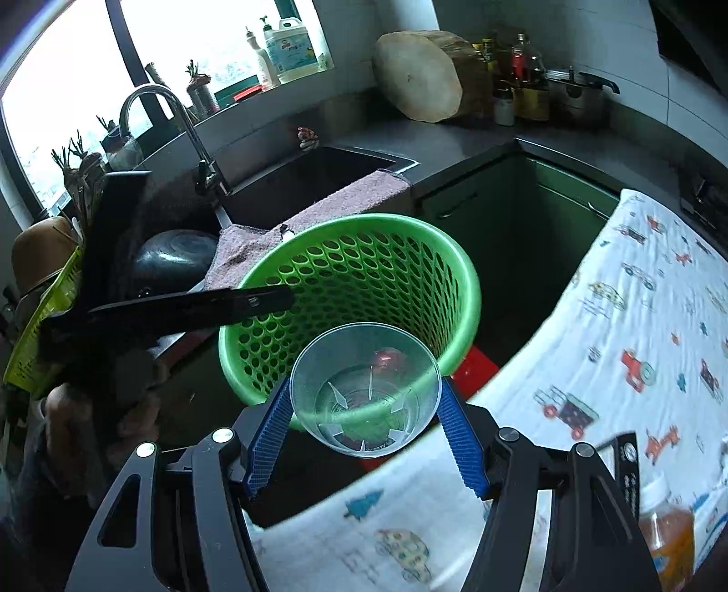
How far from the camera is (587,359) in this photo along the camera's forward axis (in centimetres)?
17.4

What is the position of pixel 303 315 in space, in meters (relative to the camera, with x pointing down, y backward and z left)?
(0.008, -0.409, 0.088)

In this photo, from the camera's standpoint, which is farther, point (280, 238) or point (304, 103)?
point (304, 103)

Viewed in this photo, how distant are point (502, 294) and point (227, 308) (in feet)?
2.90

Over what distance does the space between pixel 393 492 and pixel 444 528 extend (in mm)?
45

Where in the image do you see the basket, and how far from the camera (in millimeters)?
(319, 237), 362 millimeters

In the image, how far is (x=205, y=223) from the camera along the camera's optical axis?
2.184 ft

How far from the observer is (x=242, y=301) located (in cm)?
15.1

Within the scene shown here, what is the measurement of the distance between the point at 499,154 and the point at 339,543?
704 millimetres

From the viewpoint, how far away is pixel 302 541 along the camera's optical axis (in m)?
0.15

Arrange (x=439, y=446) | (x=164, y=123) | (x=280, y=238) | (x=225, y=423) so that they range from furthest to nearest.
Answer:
(x=164, y=123) > (x=225, y=423) > (x=280, y=238) > (x=439, y=446)

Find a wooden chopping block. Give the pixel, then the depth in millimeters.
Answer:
[419,78], 552 millimeters

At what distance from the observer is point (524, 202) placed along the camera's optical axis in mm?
611

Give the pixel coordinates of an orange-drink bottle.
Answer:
[669, 533]

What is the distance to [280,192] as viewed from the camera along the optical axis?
707 millimetres

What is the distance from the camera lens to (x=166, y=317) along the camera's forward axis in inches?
4.36

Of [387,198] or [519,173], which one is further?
[519,173]

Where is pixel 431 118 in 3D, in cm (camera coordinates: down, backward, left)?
(-54.1, -64.1, -19.2)

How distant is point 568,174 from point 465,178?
0.27 metres

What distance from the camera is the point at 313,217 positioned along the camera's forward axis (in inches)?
16.77

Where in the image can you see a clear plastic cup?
(366, 387)
